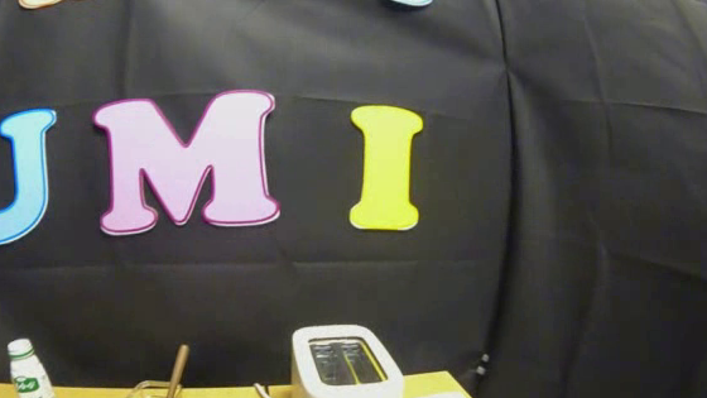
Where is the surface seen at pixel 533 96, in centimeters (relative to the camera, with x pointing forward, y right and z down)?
(108.7, 54.0, -37.2)

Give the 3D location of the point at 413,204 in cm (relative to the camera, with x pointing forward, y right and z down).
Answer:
(101.0, 15.0, 1.0)

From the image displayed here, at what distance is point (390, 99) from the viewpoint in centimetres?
101.6

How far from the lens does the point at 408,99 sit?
1036mm

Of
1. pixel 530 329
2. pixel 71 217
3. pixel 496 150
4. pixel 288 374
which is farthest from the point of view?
pixel 496 150

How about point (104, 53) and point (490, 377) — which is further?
point (490, 377)

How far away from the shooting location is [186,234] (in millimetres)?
803

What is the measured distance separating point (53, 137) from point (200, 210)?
0.394 m

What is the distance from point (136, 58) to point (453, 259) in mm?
957

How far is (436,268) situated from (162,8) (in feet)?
3.320

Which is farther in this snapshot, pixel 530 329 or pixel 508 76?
pixel 508 76

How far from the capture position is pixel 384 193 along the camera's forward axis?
0.979 m

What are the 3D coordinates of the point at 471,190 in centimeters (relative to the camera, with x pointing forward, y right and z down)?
(108.3, 32.3, -4.1)

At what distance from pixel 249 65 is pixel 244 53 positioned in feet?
0.124

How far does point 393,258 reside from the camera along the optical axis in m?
0.979

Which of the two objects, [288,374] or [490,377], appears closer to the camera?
[288,374]

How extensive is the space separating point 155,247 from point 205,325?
0.741 feet

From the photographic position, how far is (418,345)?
3.251ft

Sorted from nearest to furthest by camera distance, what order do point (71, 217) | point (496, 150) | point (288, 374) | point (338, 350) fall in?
point (338, 350) → point (71, 217) → point (288, 374) → point (496, 150)

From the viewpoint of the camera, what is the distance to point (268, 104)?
0.896 meters

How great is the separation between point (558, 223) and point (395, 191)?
447 millimetres

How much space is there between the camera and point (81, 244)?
71.6 cm

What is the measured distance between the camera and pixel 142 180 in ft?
2.556
